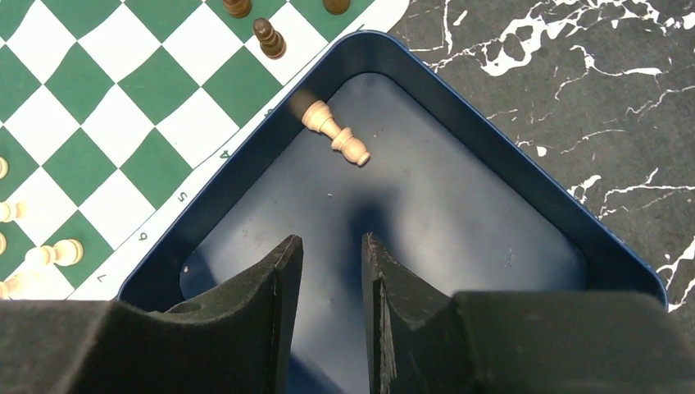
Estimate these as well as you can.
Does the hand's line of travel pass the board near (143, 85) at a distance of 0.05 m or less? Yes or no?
no
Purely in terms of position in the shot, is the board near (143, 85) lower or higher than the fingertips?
The board near (143, 85) is higher in the shot.
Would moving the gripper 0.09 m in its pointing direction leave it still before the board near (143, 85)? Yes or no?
yes
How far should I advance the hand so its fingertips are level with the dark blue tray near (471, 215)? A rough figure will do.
Still 0.04 m.
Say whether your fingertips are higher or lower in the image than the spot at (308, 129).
In the image, the fingertips appear lower than the spot at (308, 129).
